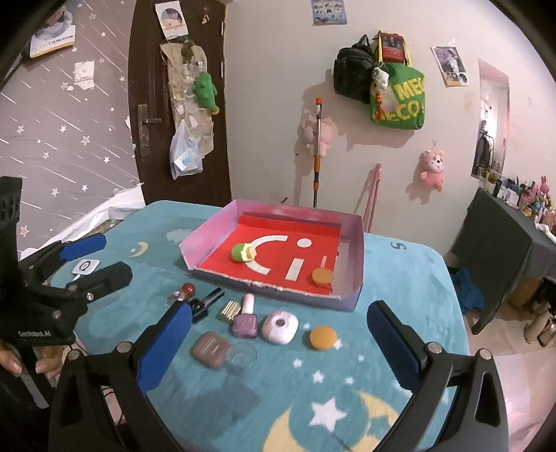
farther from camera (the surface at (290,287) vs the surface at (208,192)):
The surface at (208,192).
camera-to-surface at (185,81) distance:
83 cm.
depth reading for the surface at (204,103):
99 cm.
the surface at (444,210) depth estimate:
113 cm.
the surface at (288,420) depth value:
18 cm.
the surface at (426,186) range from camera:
111 cm.
